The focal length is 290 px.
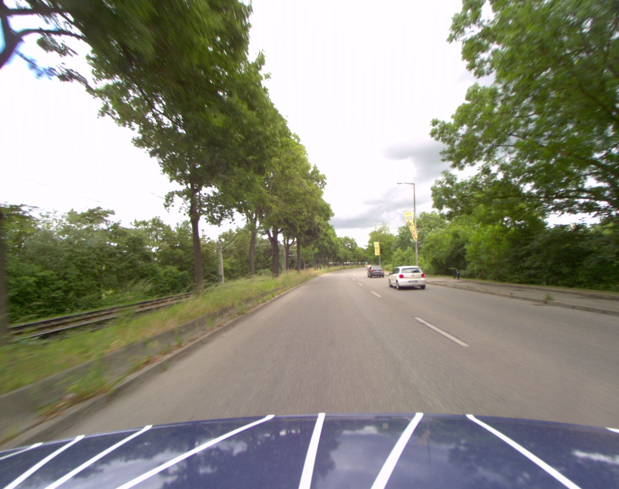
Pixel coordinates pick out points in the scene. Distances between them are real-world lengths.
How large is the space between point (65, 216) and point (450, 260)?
99.9ft

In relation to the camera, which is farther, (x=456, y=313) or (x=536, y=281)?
(x=536, y=281)

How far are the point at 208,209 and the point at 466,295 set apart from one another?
12.3 meters

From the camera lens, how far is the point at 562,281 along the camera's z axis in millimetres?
12814

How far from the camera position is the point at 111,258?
24.3m

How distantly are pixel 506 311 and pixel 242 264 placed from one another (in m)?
52.8

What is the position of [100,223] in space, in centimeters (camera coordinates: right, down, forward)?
(-1736, -164, 2510)

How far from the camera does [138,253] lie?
26.3 meters

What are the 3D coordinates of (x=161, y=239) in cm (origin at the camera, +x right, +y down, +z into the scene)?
(-1827, -42, 3669)

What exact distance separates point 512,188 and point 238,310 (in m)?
15.2

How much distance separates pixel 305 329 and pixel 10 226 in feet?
19.9

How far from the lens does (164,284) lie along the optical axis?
100 ft

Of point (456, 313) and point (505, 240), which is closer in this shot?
point (456, 313)

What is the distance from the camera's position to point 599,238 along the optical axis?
11.4 m

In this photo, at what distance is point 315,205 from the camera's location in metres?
21.1

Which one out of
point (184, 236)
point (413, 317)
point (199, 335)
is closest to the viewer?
point (199, 335)

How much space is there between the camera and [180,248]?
36.4 metres

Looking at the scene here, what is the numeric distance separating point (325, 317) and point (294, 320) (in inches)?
38.2

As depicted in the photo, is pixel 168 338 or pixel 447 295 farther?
pixel 447 295

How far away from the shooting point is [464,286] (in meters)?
16.2

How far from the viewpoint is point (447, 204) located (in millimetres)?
16175

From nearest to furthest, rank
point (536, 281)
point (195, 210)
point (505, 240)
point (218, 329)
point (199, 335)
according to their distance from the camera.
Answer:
point (199, 335), point (218, 329), point (195, 210), point (536, 281), point (505, 240)

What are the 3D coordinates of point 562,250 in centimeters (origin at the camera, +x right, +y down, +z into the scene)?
(1158, 29, 1274)
